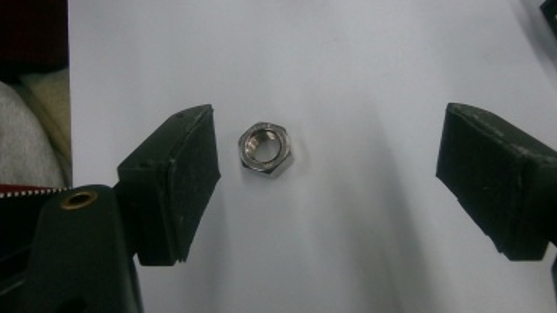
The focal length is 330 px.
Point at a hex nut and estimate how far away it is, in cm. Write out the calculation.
Pixel: (264, 132)
Edge pixels: (266, 123), (266, 176)
Size in the image = 176 − 123 = 53 px
Real size ≈ 2.2 cm
Depth = focal length × real size / size in the image = 330 × 2.2 / 53 = 13.7 cm
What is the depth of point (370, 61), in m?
0.155
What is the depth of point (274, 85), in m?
0.156
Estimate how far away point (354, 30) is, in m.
0.161
